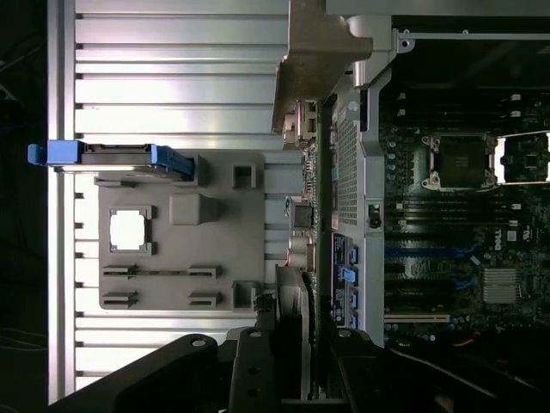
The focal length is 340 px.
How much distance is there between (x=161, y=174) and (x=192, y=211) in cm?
6.1

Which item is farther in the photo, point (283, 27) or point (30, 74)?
point (30, 74)

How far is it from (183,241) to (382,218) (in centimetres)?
26.8

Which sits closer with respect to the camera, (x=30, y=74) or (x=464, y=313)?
(x=464, y=313)

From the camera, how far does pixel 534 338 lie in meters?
0.410

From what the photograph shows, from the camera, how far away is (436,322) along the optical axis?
422 mm

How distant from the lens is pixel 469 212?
1.413ft

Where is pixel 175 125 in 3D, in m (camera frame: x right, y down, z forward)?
(-0.132, -0.115, 0.452)

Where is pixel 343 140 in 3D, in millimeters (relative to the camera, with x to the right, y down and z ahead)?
(75, -76, 367)

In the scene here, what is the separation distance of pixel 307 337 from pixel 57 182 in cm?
45.7

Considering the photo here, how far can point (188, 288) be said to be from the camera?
446 mm

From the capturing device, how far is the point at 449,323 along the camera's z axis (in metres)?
0.429

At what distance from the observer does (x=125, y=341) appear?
17.94 inches

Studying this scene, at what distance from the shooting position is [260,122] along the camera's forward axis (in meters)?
0.450

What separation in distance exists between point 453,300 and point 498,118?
24.0cm

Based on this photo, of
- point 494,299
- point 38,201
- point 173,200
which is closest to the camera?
point 173,200

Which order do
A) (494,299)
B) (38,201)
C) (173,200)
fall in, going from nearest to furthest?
(173,200) → (494,299) → (38,201)

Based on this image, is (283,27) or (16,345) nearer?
(283,27)

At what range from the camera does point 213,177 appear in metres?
0.447

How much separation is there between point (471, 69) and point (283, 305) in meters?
0.372

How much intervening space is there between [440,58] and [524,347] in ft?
1.111

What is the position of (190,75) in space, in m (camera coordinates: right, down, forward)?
(-0.112, -0.181, 0.451)

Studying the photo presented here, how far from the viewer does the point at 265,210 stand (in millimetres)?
448
